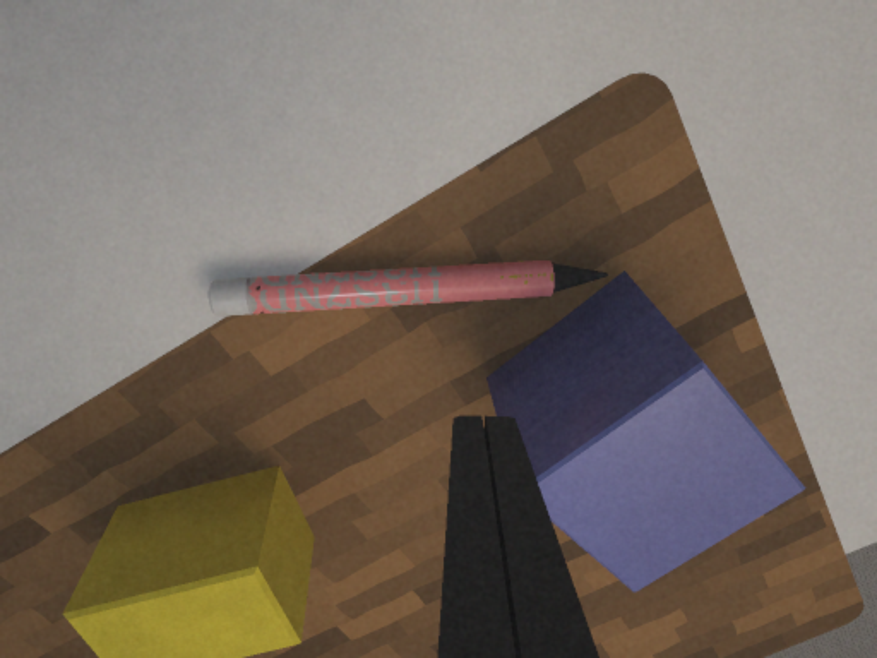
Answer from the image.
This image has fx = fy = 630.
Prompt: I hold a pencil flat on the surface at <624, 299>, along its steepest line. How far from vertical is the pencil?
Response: 0°

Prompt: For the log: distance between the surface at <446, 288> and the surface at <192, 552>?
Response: 0.11 m

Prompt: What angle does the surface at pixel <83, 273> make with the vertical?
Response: 90°

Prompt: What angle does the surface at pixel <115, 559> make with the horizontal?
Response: 90°

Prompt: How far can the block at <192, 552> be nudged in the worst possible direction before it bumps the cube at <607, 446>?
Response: 0.08 m

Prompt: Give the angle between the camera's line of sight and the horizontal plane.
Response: 61°

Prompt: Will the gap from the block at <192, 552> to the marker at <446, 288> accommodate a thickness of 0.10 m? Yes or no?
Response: no

